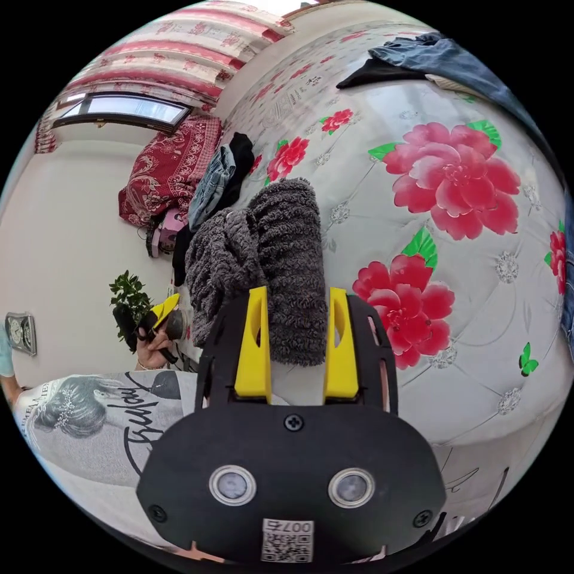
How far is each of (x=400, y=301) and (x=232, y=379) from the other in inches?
8.18

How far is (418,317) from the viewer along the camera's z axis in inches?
6.56

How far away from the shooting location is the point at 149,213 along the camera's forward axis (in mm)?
956

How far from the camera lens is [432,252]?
158 mm

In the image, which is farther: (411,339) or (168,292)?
(168,292)

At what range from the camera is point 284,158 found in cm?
39.5

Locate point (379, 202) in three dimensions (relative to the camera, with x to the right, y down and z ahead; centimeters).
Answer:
(13.8, -13.8, 20.9)

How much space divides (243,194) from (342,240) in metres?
0.477

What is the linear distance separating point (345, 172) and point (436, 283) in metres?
0.245

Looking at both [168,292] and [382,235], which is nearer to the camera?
[382,235]

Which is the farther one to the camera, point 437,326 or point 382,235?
point 382,235

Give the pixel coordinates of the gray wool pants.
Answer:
(288, 262)

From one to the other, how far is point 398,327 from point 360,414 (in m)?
0.180

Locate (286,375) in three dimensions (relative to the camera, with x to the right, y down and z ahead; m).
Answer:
(-0.004, 0.158, 0.303)

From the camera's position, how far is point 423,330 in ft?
0.526

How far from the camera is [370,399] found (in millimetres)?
54

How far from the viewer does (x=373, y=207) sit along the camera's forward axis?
217 mm

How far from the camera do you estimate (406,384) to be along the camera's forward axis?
6.40 inches
